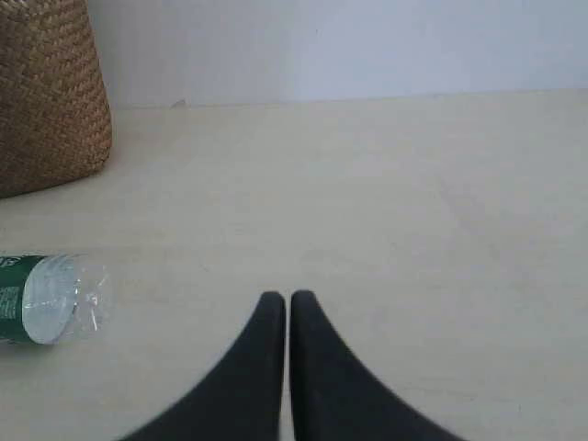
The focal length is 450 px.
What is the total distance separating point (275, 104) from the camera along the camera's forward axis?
66.2 centimetres

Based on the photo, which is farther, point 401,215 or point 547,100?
point 547,100

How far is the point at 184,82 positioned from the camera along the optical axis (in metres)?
0.659

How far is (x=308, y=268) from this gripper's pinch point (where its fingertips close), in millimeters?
250

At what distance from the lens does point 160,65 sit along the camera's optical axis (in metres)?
0.647

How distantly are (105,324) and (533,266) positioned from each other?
32.5 cm

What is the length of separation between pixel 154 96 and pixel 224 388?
0.661 m

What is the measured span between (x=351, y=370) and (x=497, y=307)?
0.278m

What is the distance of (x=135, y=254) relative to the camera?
1.324 ft

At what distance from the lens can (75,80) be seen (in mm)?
482

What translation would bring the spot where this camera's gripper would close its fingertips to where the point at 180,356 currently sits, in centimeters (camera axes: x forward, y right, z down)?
(18.8, -7.5, 7.3)

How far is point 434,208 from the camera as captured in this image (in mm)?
421

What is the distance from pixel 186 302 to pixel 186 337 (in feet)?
0.111

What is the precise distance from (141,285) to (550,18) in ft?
1.860

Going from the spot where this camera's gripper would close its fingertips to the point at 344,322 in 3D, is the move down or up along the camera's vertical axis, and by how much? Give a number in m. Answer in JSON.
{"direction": "down", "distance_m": 0.053}

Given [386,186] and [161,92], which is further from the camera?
[161,92]

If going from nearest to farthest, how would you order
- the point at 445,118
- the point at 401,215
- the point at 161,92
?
1. the point at 401,215
2. the point at 445,118
3. the point at 161,92

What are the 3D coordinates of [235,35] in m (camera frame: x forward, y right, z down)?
(0.612, -0.076, -0.223)

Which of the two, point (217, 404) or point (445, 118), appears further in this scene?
point (445, 118)

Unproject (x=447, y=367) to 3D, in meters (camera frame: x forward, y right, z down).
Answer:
(0.284, 0.097, 0.104)

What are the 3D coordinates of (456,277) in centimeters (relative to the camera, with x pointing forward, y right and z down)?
(34.5, 12.4, 5.8)

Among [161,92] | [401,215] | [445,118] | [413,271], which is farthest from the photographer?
[161,92]

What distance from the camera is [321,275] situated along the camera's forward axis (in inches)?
14.18

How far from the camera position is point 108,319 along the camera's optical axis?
1.121 ft

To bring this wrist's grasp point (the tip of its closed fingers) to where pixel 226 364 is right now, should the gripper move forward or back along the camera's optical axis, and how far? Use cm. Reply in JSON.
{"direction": "back", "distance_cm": 3.9}

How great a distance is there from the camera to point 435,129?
0.551m

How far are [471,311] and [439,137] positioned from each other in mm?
270
